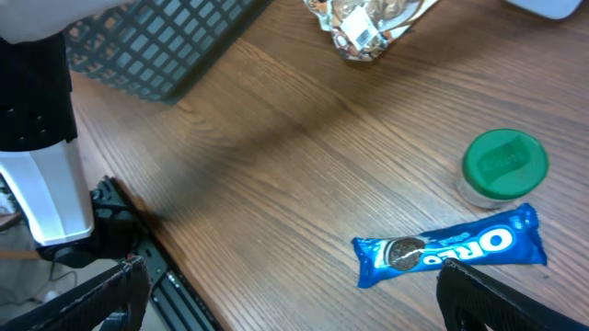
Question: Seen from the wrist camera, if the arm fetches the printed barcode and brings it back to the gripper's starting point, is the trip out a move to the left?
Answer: no

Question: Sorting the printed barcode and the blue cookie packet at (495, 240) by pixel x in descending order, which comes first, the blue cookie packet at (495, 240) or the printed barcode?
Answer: the blue cookie packet

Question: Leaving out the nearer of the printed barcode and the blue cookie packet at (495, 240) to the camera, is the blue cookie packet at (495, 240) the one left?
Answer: no

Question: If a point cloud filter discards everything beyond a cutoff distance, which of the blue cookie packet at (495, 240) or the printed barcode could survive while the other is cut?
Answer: the blue cookie packet

